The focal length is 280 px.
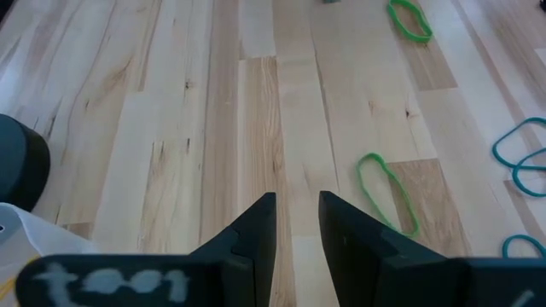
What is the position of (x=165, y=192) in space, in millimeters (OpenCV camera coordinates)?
(-100, 33, 252)

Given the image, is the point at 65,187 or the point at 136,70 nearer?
the point at 65,187

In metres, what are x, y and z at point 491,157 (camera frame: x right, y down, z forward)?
(0.185, 0.001, 0.233)

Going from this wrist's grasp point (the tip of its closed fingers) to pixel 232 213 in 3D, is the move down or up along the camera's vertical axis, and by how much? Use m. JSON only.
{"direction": "down", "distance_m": 0.030}

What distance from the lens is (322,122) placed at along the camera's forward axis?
26.8 centimetres

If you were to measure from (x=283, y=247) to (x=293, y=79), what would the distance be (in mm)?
173

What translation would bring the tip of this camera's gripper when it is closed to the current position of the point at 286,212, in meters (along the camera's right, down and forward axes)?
(-0.001, 0.028, 0.122)

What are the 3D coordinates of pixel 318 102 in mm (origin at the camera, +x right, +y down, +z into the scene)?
(44, -54, 279)

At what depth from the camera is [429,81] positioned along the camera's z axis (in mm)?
276

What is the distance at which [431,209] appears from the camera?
220 mm

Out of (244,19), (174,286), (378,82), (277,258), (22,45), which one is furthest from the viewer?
(22,45)

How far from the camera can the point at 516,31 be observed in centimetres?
29.3

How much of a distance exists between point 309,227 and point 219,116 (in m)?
0.143

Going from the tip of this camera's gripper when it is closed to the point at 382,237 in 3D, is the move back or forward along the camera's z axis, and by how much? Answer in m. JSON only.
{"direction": "back", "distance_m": 0.041}

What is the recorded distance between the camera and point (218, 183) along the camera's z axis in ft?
0.822

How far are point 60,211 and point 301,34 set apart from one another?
1.022ft

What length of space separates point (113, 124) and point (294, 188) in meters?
0.208

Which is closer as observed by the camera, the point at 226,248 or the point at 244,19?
the point at 226,248

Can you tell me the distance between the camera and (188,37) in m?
0.346

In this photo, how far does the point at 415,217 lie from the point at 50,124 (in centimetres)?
38.1

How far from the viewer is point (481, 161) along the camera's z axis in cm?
23.3

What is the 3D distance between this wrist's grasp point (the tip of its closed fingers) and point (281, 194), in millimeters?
131

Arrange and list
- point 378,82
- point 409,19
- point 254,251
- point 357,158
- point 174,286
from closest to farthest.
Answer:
1. point 174,286
2. point 254,251
3. point 357,158
4. point 378,82
5. point 409,19

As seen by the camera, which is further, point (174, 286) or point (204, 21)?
point (204, 21)

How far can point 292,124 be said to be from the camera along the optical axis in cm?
27.0

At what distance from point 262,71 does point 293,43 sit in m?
0.053

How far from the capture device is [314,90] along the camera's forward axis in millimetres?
286
